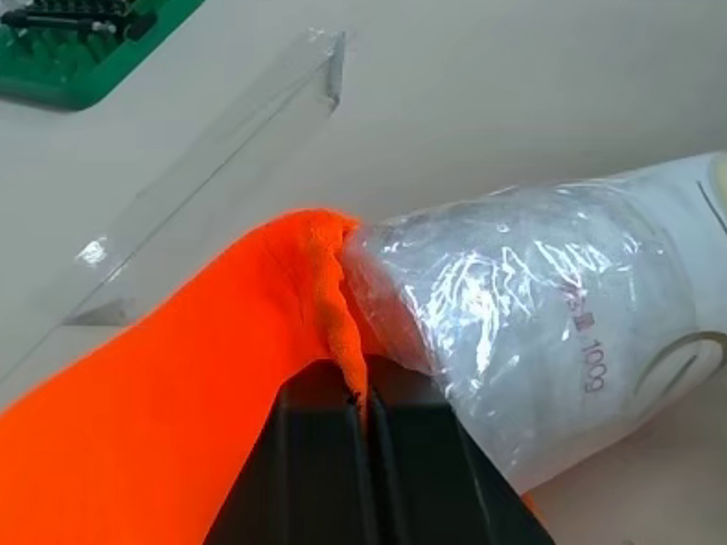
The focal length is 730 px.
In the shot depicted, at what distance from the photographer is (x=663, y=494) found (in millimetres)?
143

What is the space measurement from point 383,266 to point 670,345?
0.163 feet

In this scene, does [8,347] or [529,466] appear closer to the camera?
[529,466]

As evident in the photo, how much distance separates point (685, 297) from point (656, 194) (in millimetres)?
18

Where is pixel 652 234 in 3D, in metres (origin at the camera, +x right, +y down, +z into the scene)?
(0.045, -0.006, 0.119)

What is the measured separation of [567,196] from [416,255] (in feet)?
0.099

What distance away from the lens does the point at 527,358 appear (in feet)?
0.333

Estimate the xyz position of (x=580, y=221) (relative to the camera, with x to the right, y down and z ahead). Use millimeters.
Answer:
(33, -7, 115)

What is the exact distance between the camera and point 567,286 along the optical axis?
0.108m

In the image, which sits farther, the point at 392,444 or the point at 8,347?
the point at 8,347

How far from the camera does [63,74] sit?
380 mm

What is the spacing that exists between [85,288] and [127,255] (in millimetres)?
20

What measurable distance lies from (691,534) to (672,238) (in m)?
0.057

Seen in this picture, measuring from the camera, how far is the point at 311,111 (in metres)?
0.286

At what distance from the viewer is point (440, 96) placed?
0.263 m

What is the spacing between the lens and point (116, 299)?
24.7cm

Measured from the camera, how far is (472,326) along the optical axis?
99 millimetres

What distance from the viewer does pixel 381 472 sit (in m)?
0.068

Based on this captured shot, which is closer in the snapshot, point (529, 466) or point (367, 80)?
point (529, 466)

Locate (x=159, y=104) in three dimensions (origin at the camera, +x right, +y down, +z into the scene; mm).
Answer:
(-96, -79, 339)

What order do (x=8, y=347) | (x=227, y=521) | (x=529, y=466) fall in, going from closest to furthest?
1. (x=227, y=521)
2. (x=529, y=466)
3. (x=8, y=347)

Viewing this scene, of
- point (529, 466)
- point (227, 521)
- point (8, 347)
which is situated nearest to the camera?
point (227, 521)

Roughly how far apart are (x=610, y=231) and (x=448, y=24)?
0.200 meters
